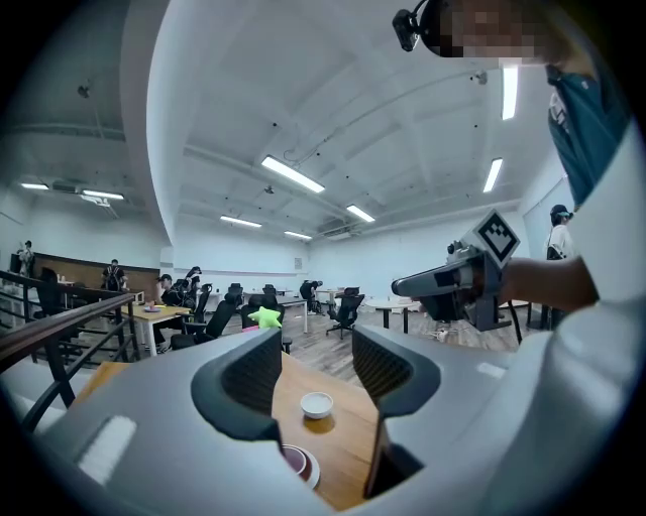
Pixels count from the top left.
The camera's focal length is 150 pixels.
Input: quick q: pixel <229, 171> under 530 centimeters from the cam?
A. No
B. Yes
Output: B
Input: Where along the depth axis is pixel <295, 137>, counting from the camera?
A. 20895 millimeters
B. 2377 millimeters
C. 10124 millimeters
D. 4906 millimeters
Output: B
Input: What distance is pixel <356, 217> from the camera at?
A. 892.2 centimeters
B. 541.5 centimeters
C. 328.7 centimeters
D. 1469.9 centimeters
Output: B
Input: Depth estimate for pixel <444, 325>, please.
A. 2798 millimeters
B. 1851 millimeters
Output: A
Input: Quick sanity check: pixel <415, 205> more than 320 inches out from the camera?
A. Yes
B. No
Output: B
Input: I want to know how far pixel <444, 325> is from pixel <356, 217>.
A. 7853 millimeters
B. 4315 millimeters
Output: B
